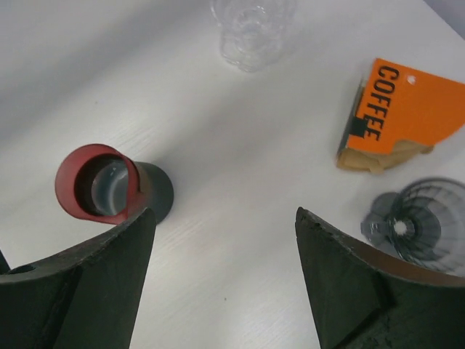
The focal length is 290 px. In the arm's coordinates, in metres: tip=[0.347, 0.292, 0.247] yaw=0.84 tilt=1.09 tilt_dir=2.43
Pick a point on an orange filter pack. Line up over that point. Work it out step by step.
Orange filter pack: at (403, 113)
Going straight down, the gripper lands at: (233, 230)
Offset right in the image ≈ 0.200 m
Offset up in the image ≈ 0.134 m
Image right, in the arm's axes = (cos(yaw), sin(yaw)) = (cos(0.84), sin(0.84)) = (0.667, 0.745)
Image up, in the arm's axes = (-sin(yaw), cos(yaw)) = (-0.745, 0.667)
Move = offset right × image right + offset up × image up = 0.200 × (0.667, 0.745) + 0.134 × (-0.745, 0.667) = (0.034, 0.238) m
Goal = tip + move = (0.347, 0.292) + (0.034, 0.238) = (0.381, 0.530) m
Length of the move = √(0.034² + 0.238²) = 0.240 m
Already lined up (within 0.02 m)? 0.240 ≥ 0.02, so no
